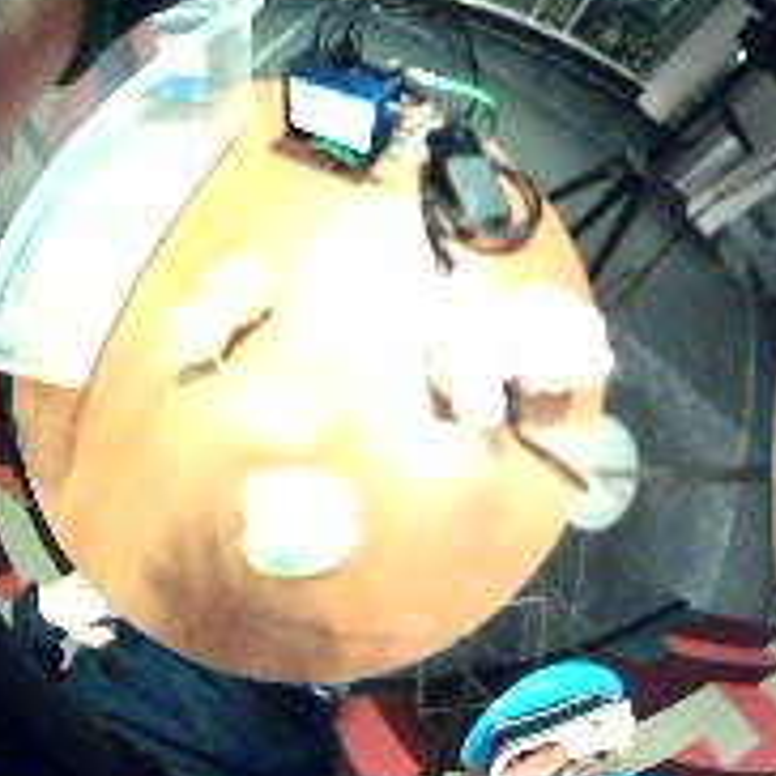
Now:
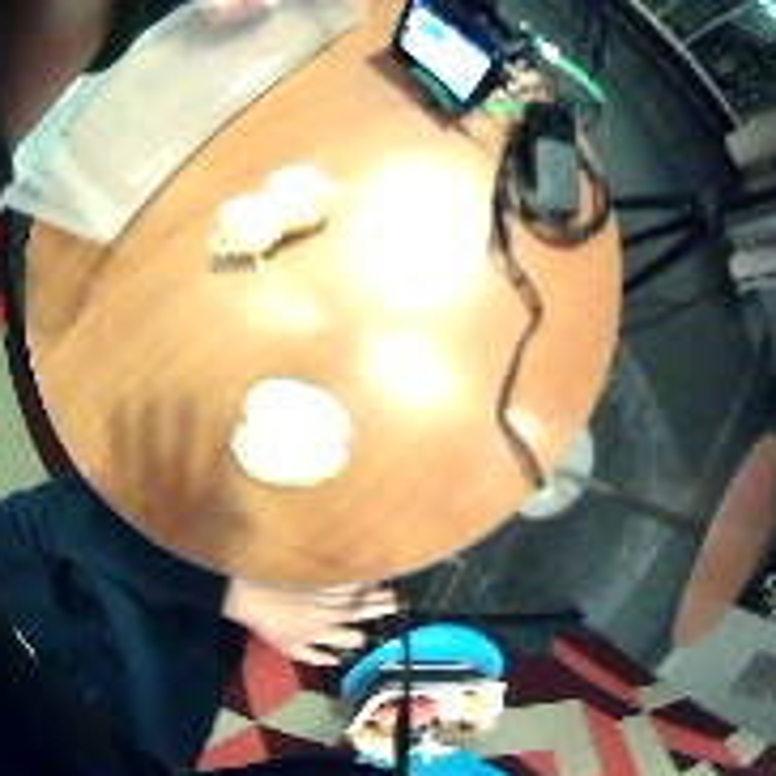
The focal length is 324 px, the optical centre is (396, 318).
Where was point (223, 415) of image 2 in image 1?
[229, 523]
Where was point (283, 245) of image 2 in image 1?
[237, 340]
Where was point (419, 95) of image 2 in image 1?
[325, 162]
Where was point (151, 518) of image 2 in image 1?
[195, 644]
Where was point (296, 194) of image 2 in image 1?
[236, 289]
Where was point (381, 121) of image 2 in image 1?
[297, 197]
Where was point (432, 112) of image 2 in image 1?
[341, 173]
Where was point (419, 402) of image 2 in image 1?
[421, 452]
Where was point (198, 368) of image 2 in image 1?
[192, 483]
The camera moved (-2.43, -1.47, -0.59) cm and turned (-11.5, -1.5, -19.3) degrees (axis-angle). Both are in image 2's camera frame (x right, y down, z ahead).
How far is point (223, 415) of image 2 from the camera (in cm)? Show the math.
In image 1: (229, 523)
Lens distortion: too large to triangulate
Depth by eye ≈ 26.3 cm
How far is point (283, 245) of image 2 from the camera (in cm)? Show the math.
In image 1: (237, 340)
Lens distortion: too large to triangulate
Depth by eye ≈ 29.3 cm
